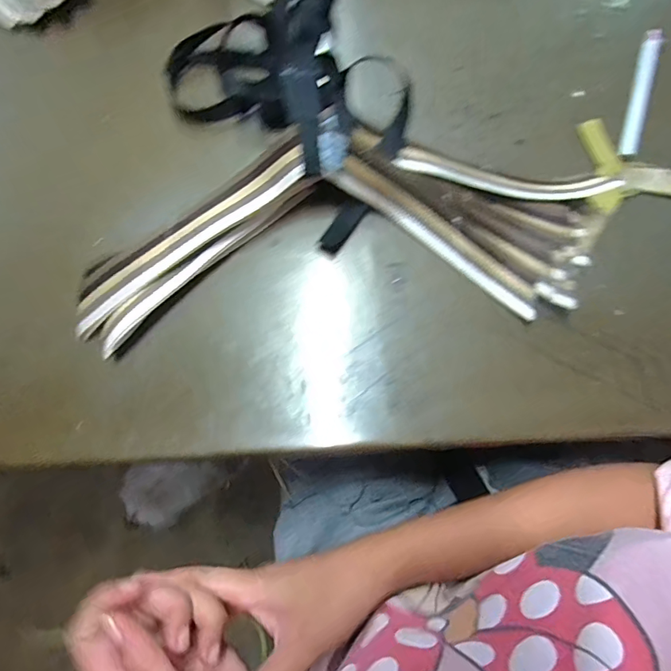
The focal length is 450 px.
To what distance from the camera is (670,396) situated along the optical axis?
0.322 meters

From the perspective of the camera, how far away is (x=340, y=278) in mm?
344

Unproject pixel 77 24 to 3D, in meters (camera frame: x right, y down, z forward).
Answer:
(-0.229, -0.276, 0.399)

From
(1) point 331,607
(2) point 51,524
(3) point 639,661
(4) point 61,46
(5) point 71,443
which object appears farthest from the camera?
(2) point 51,524

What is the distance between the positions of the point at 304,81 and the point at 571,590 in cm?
35.1

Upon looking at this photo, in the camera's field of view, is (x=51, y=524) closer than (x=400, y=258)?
No

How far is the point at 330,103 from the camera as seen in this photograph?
32.7 cm

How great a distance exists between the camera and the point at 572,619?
0.206 metres

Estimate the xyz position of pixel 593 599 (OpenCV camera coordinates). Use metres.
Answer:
(0.119, 0.121, 0.207)

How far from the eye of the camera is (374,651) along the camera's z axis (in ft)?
0.784

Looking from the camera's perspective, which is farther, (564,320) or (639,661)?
(564,320)

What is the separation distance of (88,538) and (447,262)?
1012mm

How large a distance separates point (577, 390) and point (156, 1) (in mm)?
489

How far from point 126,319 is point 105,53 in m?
0.254

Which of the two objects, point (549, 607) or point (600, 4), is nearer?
point (549, 607)

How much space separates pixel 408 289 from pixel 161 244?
0.605 ft

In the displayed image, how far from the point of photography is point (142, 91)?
38.6 cm

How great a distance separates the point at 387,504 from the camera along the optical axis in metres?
0.425

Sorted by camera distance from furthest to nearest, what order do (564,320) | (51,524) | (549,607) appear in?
1. (51,524)
2. (564,320)
3. (549,607)

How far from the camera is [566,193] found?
13.31 inches

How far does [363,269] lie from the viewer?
1.129 feet

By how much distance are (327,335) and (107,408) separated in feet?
0.534

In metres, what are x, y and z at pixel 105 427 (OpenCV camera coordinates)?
(-0.158, 0.063, 0.309)
